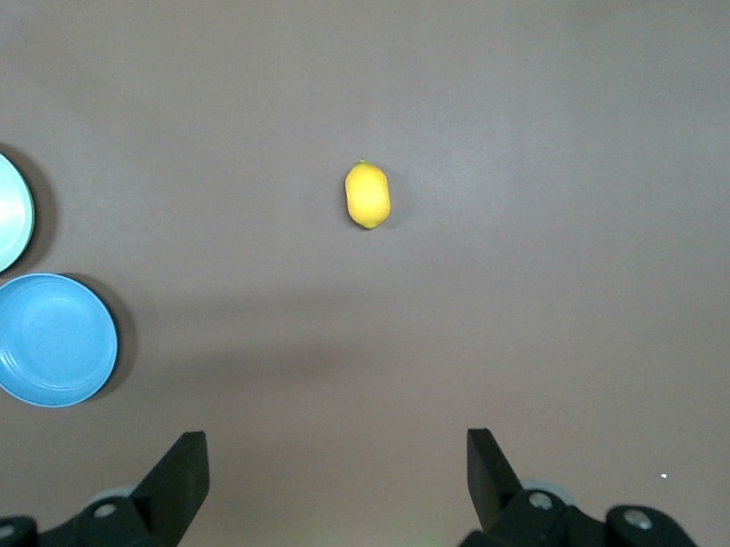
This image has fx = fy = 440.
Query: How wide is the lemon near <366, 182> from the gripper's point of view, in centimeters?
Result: ~5.3 cm.
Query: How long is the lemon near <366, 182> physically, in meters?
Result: ~0.090 m.
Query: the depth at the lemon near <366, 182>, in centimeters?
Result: ~56.1 cm.
